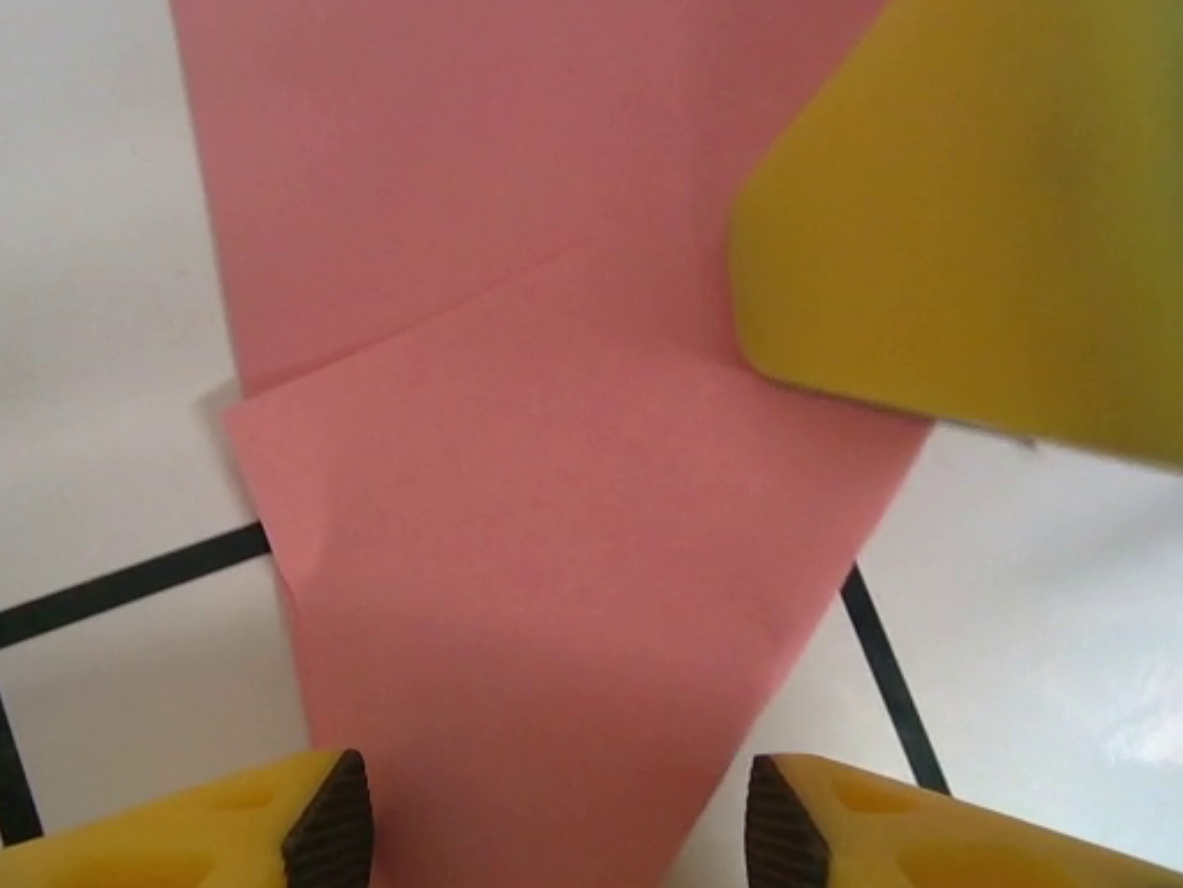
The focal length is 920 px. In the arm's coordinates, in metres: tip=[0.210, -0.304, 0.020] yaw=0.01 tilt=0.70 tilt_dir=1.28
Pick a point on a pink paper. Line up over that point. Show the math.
Pink paper: pixel (551, 477)
Spot straight below the gripper: (530, 775)
Gap right in the picture ≈ 0.002 m
Gap up in the picture ≈ 0.036 m
Picture right, in the arm's axes = (cos(yaw), sin(yaw)) = (cos(0.01), sin(0.01)) = (1.000, 0.010)
Picture up, in the arm's axes = (-sin(yaw), cos(yaw)) = (-0.010, 1.000)
Move = gap right × picture right + gap up × picture up = 0.002 × (1.000, 0.010) + 0.036 × (-0.010, 1.000) = (0.002, 0.036) m
Goal = tip + move = (0.210, -0.304) + (0.002, 0.036) = (0.212, -0.268) m
Distance to move = √(0.002² + 0.036²) = 0.036 m
Lined up before the move (within 0.02 m)? 0.036 ≥ 0.02, so no
